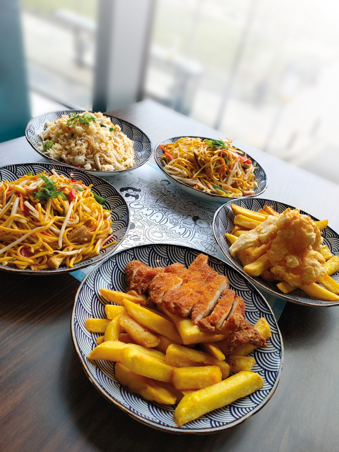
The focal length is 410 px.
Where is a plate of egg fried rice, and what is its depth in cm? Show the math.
Location: (89, 141)
Opposite edges: (26, 130), (151, 152)
Size in the image = √((151 − 26)² + (152 − 130)²) = 127 px
Physical size ≈ 23.3 cm
Depth = focal length × physical size ÷ size in the image = 410 × 23.3 ÷ 127 = 75.2 cm
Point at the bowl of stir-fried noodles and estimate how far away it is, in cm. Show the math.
Location: (210, 168)
Opposite edges: (154, 151), (267, 185)
Size in the image = √((267 − 154)² + (185 − 151)²) = 118 px
Physical size ≈ 22.5 cm
Depth = focal length × physical size ÷ size in the image = 410 × 22.5 ÷ 118 = 78.2 cm
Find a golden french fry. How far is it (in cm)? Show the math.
Location: (216, 396)
Opposite edges: (174, 415), (260, 376)
Size in the image = √((260 − 174)² + (415 − 376)²) = 94 px
Physical size ≈ 9.4 cm
Depth = focal length × physical size ÷ size in the image = 410 × 9.4 ÷ 94 = 41.0 cm
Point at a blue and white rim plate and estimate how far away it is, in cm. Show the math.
Location: (106, 368)
Opposite edges: (78, 290), (271, 393)
Size in the image = √((271 − 78)² + (393 − 290)²) = 219 px
Physical size ≈ 24.2 cm
Depth = focal length × physical size ÷ size in the image = 410 × 24.2 ÷ 219 = 45.3 cm
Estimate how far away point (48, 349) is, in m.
0.47
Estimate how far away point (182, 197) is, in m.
0.76
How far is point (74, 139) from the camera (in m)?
0.74
